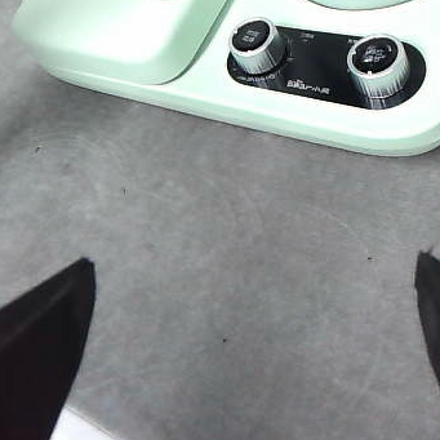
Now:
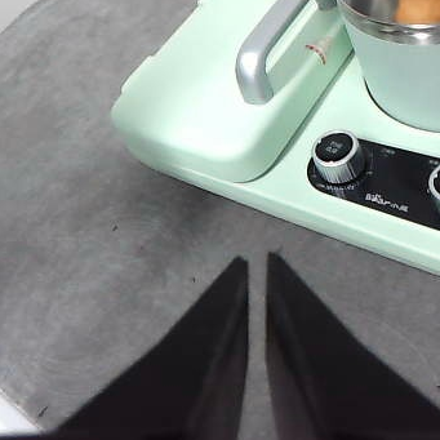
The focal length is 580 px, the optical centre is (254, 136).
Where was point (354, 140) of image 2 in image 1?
[271, 26]
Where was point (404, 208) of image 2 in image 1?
[326, 90]
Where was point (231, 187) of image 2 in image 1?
[152, 92]
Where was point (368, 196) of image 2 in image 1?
[290, 83]
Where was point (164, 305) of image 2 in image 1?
[96, 218]
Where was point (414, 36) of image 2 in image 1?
out of view
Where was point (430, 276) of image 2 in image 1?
[357, 157]
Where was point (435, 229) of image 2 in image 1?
[357, 107]
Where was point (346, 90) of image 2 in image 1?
out of view
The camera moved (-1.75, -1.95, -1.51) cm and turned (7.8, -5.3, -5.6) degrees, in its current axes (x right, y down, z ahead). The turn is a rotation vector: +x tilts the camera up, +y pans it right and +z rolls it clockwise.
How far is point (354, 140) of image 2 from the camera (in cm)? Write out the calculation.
In image 1: (271, 26)
Lens distortion: small
With the camera's turn undone = (271, 26) rotated by (-7.8, 5.3, 5.6) degrees = (331, 110)
Disparity in y = 110 - 140 = -30 px
Pixels from centre = 110 - 136 = -26 px
Depth = (focal length * move down - pixels from centre * move ahead) / disparity = (580 * (-1.95) - (-26) * (-1.51)) / (-30) = (-1131 - 39.26) / (-30) = -1170.26 / (-30) = 39.0 cm
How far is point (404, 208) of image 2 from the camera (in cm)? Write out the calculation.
In image 1: (326, 90)
Lens distortion: small
With the camera's turn undone = (326, 90) rotated by (-7.8, 5.3, 5.6) degrees = (382, 179)
Disparity in y = 179 - 208 = -29 px
Pixels from centre = 179 - 136 = 43 px
Depth = (focal length * move down - pixels from centre * move ahead) / disparity = (580 * (-1.95) - 43 * (-1.51)) / (-29) = (-1131 - (-64.93)) / (-29) = -1066.07 / (-29) = 36.8 cm
